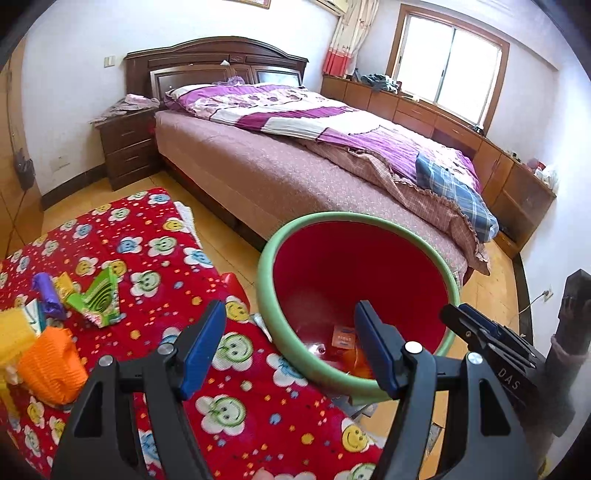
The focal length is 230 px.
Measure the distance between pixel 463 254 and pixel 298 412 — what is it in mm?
600

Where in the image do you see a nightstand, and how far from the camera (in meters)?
(127, 144), 1.119 meters

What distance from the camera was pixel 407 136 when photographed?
4.325 ft

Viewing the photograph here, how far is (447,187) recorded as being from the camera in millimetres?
523

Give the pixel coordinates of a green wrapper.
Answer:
(100, 299)

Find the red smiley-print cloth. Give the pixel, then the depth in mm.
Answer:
[148,259], 230 mm

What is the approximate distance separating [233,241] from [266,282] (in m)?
0.864

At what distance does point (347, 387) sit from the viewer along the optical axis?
0.518 feet

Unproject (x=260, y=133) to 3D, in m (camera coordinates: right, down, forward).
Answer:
(-0.146, -0.503, 0.936)

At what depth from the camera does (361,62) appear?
238.1 centimetres

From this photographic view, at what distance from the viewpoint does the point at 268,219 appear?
81.6 cm

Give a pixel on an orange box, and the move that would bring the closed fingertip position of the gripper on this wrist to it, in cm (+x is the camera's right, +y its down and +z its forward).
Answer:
[342,338], offset (9.2, 14.0, 25.9)

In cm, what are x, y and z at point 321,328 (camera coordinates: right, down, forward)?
(5.4, 15.9, 40.9)

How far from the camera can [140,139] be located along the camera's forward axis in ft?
3.844

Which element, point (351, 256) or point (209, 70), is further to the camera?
point (209, 70)

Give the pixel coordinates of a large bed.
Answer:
[296, 159]

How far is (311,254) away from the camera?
33.1 cm

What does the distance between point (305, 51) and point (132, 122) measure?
225.3 centimetres

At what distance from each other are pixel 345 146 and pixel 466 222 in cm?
47.5

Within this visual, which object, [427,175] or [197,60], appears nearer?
[427,175]

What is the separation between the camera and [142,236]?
0.254m

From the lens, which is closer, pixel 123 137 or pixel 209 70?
pixel 123 137

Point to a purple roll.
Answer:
[46, 295]
